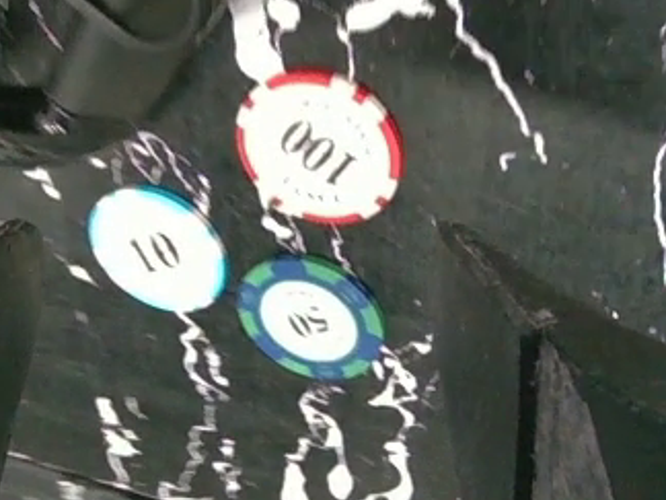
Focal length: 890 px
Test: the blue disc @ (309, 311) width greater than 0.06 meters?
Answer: No
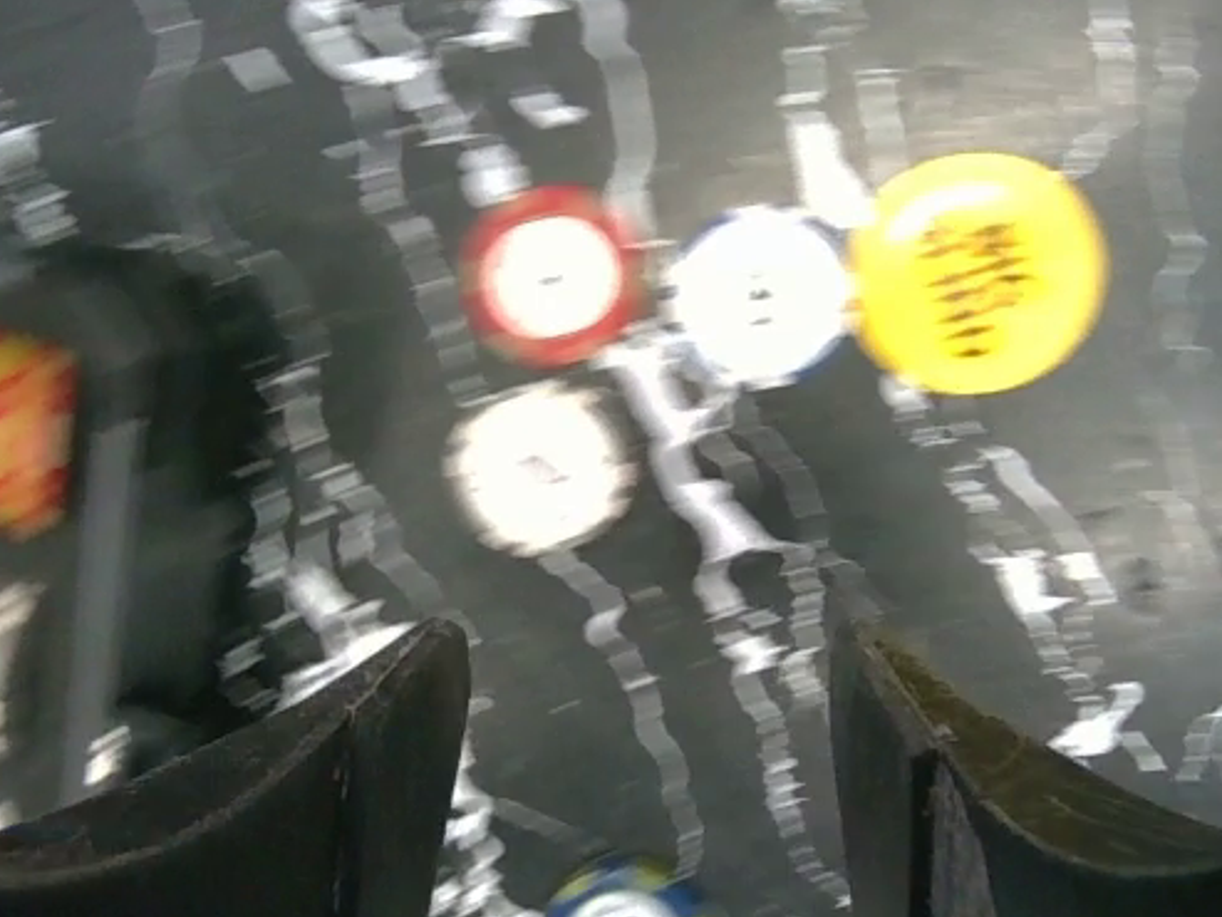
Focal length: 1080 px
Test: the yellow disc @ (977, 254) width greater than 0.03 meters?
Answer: Yes
